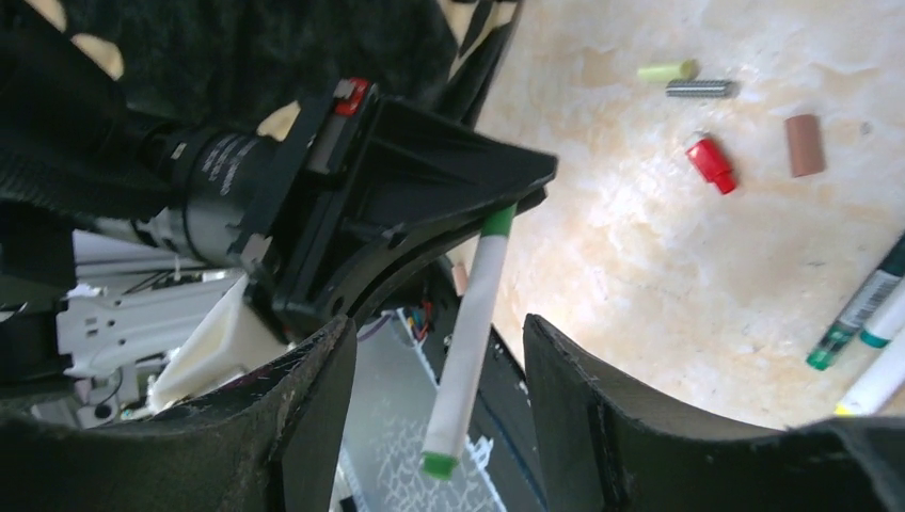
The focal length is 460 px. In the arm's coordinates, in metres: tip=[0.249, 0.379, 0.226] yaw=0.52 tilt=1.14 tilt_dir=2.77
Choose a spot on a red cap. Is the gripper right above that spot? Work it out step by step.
Red cap: at (711, 165)
Going straight down, the gripper lands at: (727, 278)
Offset right in the image ≈ -0.006 m
Offset up in the image ≈ 0.067 m
Image right, in the arm's axes = (cos(yaw), sin(yaw)) = (cos(0.52), sin(0.52)) = (0.868, 0.497)
Image up, in the arm's axes = (-sin(yaw), cos(yaw)) = (-0.497, 0.868)
Move = offset right × image right + offset up × image up = -0.006 × (0.868, 0.497) + 0.067 × (-0.497, 0.868) = (-0.039, 0.055) m
New position = tip + move = (0.249, 0.379) + (-0.039, 0.055) = (0.210, 0.434) m
Distance to move = √((-0.039)² + 0.055²) = 0.067 m
Lined up (within 0.02 m)? 0.067 ≥ 0.02, so no
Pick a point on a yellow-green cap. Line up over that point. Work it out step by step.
Yellow-green cap: at (664, 72)
Going straight down, the gripper lands at: (727, 278)
Offset right in the image ≈ -0.036 m
Offset up in the image ≈ 0.127 m
Image right, in the arm's axes = (cos(yaw), sin(yaw)) = (cos(0.52), sin(0.52)) = (0.868, 0.497)
Image up, in the arm's axes = (-sin(yaw), cos(yaw)) = (-0.497, 0.868)
Move = offset right × image right + offset up × image up = -0.036 × (0.868, 0.497) + 0.127 × (-0.497, 0.868) = (-0.094, 0.092) m
New position = tip + move = (0.249, 0.379) + (-0.094, 0.092) = (0.155, 0.471) m
Distance to move = √((-0.094)² + 0.092²) = 0.132 m
Lined up to begin with (within 0.02 m)? 0.132 ≥ 0.02, so no
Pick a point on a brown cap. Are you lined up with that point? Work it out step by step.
Brown cap: at (804, 145)
Going straight down, the gripper lands at: (727, 278)
Offset right in the image ≈ 0.039 m
Offset up in the image ≈ 0.072 m
Image right, in the arm's axes = (cos(yaw), sin(yaw)) = (cos(0.52), sin(0.52)) = (0.868, 0.497)
Image up, in the arm's axes = (-sin(yaw), cos(yaw)) = (-0.497, 0.868)
Move = offset right × image right + offset up × image up = 0.039 × (0.868, 0.497) + 0.072 × (-0.497, 0.868) = (-0.002, 0.082) m
New position = tip + move = (0.249, 0.379) + (-0.002, 0.082) = (0.247, 0.461) m
Distance to move = √((-0.002)² + 0.082²) = 0.082 m
Lined up (within 0.02 m)? 0.082 ≥ 0.02, so no
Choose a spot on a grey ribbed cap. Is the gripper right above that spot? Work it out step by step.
Grey ribbed cap: at (699, 89)
Going straight down, the gripper lands at: (727, 278)
Offset right in the image ≈ -0.015 m
Offset up in the image ≈ 0.112 m
Image right, in the arm's axes = (cos(yaw), sin(yaw)) = (cos(0.52), sin(0.52)) = (0.868, 0.497)
Image up, in the arm's axes = (-sin(yaw), cos(yaw)) = (-0.497, 0.868)
Move = offset right × image right + offset up × image up = -0.015 × (0.868, 0.497) + 0.112 × (-0.497, 0.868) = (-0.069, 0.090) m
New position = tip + move = (0.249, 0.379) + (-0.069, 0.090) = (0.180, 0.469) m
Distance to move = √((-0.069)² + 0.090²) = 0.113 m
Lined up (within 0.02 m)? 0.113 ≥ 0.02, so no
